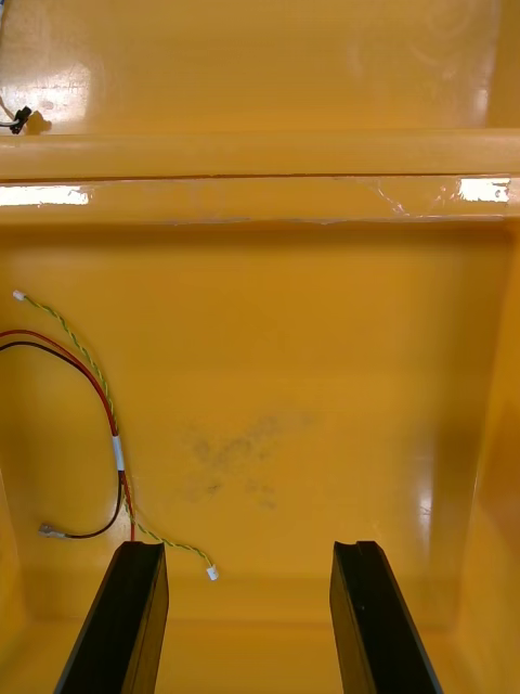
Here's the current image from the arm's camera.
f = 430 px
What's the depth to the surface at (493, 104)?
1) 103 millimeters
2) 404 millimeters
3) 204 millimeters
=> 3
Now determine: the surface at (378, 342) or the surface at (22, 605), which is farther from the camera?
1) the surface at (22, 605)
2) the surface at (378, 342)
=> 1
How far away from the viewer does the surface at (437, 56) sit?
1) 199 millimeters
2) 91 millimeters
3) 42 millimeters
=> 1
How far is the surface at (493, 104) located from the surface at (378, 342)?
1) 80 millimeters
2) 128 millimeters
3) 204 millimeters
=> 2
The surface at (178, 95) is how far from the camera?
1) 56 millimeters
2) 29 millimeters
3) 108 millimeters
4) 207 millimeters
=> 4
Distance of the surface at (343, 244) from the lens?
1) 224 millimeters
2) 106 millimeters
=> 1
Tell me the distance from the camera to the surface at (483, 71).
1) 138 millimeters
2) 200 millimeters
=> 2
